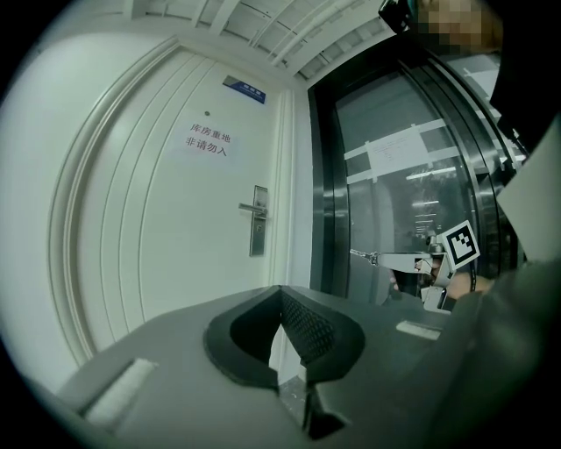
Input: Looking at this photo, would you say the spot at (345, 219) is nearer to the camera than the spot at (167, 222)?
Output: no
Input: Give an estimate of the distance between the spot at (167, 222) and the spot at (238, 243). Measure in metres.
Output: The 3D distance between the spot at (167, 222) and the spot at (238, 243) comes to 0.292 metres.
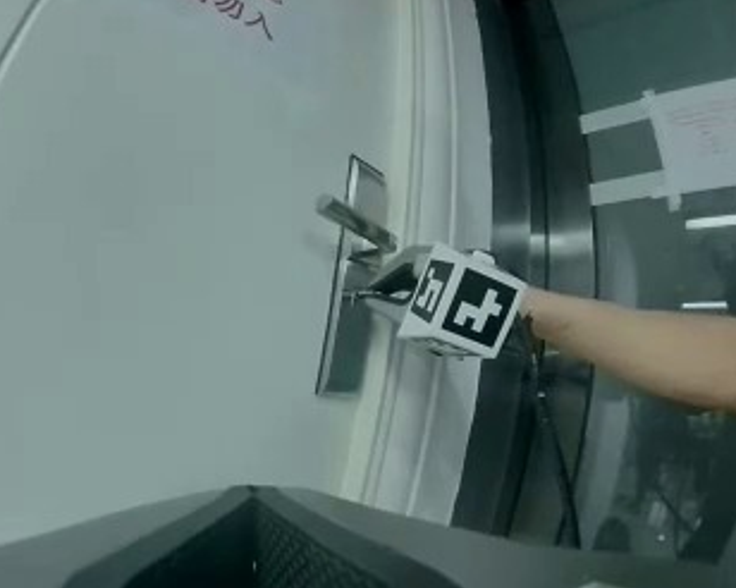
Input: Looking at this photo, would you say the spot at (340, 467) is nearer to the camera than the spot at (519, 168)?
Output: yes
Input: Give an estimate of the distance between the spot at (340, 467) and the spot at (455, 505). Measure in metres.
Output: The 3D distance between the spot at (340, 467) and the spot at (455, 505) comes to 0.324 metres.
